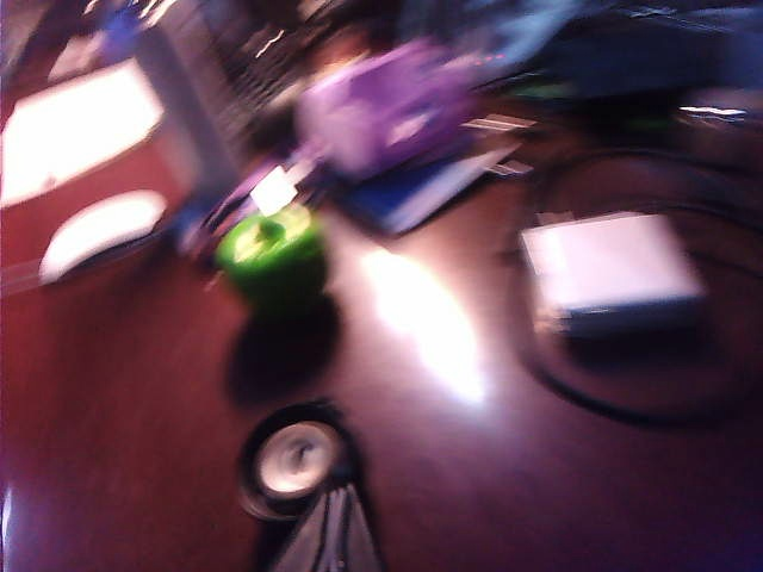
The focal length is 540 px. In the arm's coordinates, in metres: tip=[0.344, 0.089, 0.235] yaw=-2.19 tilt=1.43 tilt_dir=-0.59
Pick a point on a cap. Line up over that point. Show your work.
Cap: pixel (295, 464)
Where the gripper would land: below the picture
Offset right in the picture: about -0.068 m
Offset up in the picture: about 0.100 m
Picture right, in the arm's axes = (cos(yaw), sin(yaw)) = (cos(-2.19), sin(-2.19)) = (-0.580, -0.814)
Picture up, in the arm's axes = (-sin(yaw), cos(yaw)) = (0.814, -0.580)
Move = offset right * picture right + offset up * picture up = -0.068 * (-0.580, -0.814) + 0.100 * (0.814, -0.580) = (0.121, -0.003) m
Target = tip + move = (0.344, 0.089) + (0.121, -0.003) = (0.465, 0.086) m
Length of the move = sqrt(0.121^2 + (-0.003)^2) = 0.121 m
Lined up before the move (within 0.02 m)? 0.121 >= 0.02, so no
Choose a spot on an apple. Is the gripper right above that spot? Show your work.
Apple: pixel (272, 252)
Where the gripper would land: below the picture
Offset right in the picture: about -0.094 m
Offset up in the picture: about 0.237 m
Picture right, in the arm's axes = (cos(yaw), sin(yaw)) = (cos(-2.19), sin(-2.19)) = (-0.580, -0.814)
Picture up, in the arm's axes = (-sin(yaw), cos(yaw)) = (0.814, -0.580)
Move = offset right * picture right + offset up * picture up = -0.094 * (-0.580, -0.814) + 0.237 * (0.814, -0.580) = (0.247, -0.061) m
Target = tip + move = (0.344, 0.089) + (0.247, -0.061) = (0.591, 0.028) m
Length of the move = sqrt(0.247^2 + (-0.061)^2) = 0.254 m
Lined up (within 0.02 m)? 0.254 >= 0.02, so no
